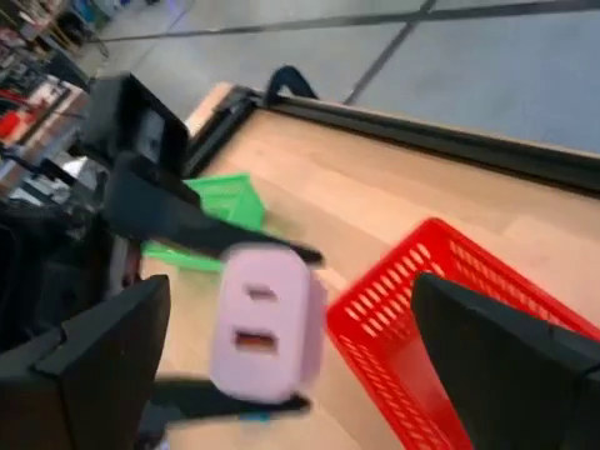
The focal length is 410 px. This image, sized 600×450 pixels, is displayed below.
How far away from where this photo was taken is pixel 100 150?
153 millimetres

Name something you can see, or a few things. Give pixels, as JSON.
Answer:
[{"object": "red mesh basket", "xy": [423, 360]}]

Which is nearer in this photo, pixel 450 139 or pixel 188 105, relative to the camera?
pixel 450 139

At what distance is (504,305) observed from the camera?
0.289 feet

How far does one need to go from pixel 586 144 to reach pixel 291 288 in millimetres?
1417

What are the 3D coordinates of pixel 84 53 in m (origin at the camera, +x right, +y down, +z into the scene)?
(-2.725, -2.172, 4.844)

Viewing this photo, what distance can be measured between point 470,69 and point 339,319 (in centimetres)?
166.2

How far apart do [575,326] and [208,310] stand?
340mm

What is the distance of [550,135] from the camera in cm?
132.4

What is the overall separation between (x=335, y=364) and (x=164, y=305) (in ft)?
0.864

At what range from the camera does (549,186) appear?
32.8 cm

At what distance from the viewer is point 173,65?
151.94 inches

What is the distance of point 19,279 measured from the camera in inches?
5.53

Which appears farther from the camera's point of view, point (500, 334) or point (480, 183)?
point (480, 183)

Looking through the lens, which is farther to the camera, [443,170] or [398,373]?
[443,170]

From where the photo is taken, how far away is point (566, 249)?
29.7cm

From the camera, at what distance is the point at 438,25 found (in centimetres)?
195.4

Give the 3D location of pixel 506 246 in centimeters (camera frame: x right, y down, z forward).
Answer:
(15.3, 1.6, 32.0)
